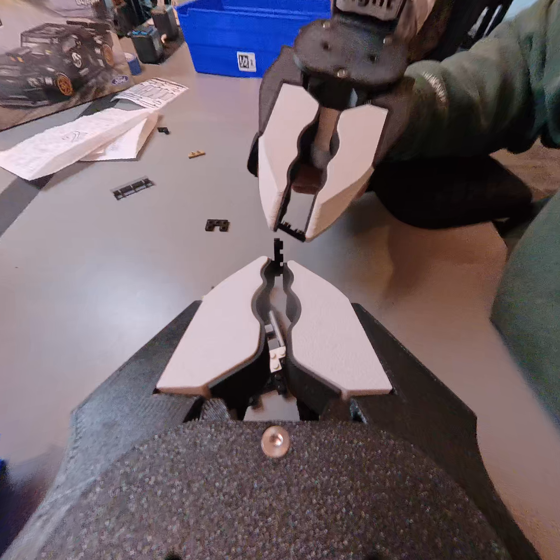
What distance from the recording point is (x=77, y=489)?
4.5 cm

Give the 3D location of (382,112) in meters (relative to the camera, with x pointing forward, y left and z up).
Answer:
(0.142, -0.062, 0.101)

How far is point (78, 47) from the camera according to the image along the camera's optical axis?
0.387 m

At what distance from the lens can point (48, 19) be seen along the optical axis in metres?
0.347

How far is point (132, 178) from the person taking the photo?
320mm

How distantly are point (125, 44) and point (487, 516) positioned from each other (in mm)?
1020

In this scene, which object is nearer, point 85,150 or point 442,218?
point 442,218

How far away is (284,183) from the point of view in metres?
0.130

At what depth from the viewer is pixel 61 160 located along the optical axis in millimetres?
310

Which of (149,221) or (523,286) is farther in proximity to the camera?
(149,221)

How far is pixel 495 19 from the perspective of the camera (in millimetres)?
1071

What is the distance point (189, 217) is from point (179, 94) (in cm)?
35.5

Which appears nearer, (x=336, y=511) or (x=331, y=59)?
(x=336, y=511)

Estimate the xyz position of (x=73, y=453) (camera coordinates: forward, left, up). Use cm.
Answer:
(5.0, 4.4, -3.7)

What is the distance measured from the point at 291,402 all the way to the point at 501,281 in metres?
0.214

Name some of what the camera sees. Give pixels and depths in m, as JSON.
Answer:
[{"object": "grey table", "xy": [91, 288], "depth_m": 0.228}]

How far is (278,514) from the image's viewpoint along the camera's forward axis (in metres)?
0.040

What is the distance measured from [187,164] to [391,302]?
12.78 inches
